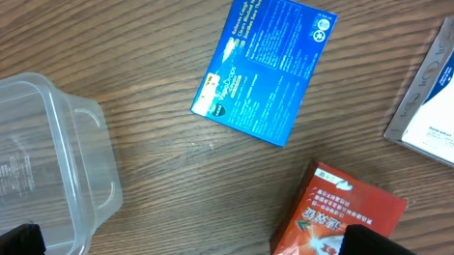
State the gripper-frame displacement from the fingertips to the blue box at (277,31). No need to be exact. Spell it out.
Seven centimetres to the right / four centimetres up / nineteen centimetres forward
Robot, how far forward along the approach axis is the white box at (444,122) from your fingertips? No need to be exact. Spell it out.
Thirteen centimetres
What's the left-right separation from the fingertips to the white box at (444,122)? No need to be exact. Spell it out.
Eighteen centimetres to the right
